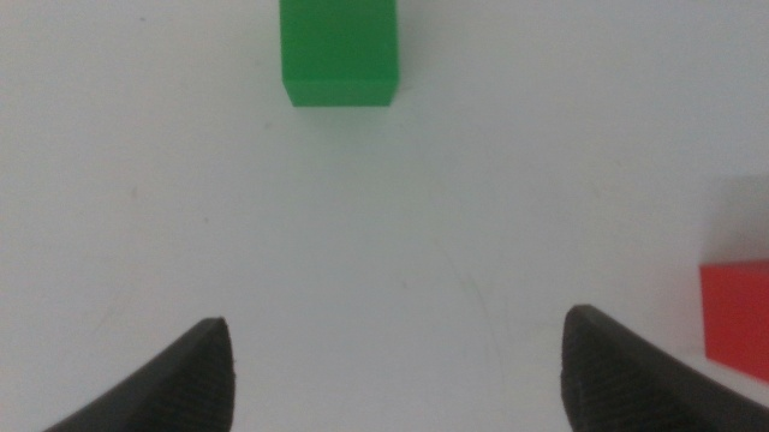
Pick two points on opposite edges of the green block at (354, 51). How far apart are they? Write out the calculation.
Actual span ≈ 4.9 cm
Edges: (283, 53), (397, 51)
Span in the image = √((397 − 283)² + (53 − 51)²) = 114 px
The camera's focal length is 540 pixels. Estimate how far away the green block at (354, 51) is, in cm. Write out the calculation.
Depth = focal length × actual span ÷ span in the image = 540 × 4.9 ÷ 114 = 23.2 cm
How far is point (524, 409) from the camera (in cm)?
28.8
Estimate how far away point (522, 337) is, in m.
0.289
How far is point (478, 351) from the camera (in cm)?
28.8
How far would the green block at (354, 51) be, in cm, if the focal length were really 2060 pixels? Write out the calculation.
Depth = focal length × actual span ÷ span in the image = 2060 × 4.9 ÷ 114 = 88.5 cm
